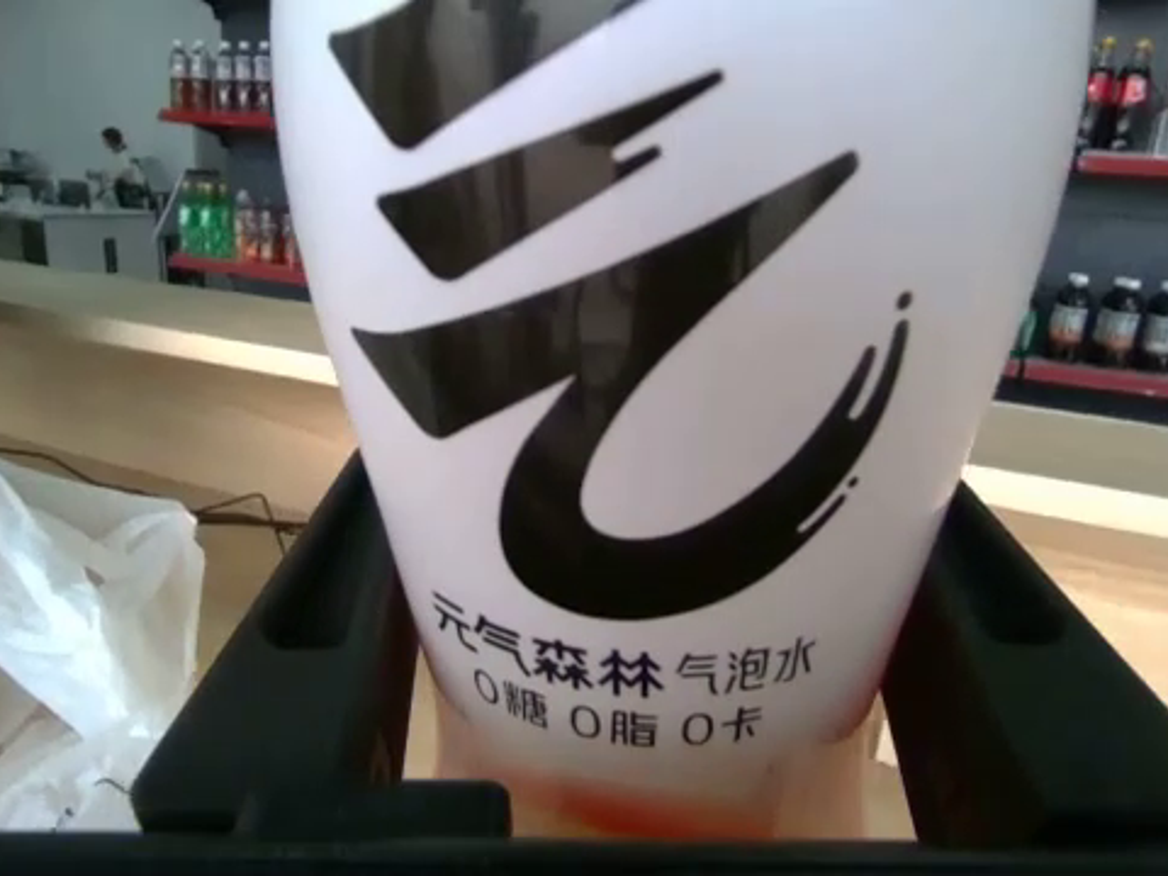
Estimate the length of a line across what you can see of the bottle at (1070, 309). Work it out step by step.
Real size ≈ 19.2 cm
Endpoints: (1061, 361), (1077, 273)
Size in pixels = √((1077 − 1061)² + (361 − 273)²) = 89 px
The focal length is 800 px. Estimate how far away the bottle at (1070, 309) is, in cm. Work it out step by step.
Distance from the camera = focal length × real size ÷ size in pixels = 800 × 19.2 ÷ 89 = 172.6 cm
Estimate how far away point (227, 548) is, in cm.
60.2
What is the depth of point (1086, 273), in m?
1.787
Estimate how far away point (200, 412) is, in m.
0.674
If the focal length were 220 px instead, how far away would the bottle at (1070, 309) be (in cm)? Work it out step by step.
Distance from the camera = focal length × real size ÷ size in pixels = 220 × 19.2 ÷ 89 = 47.5 cm
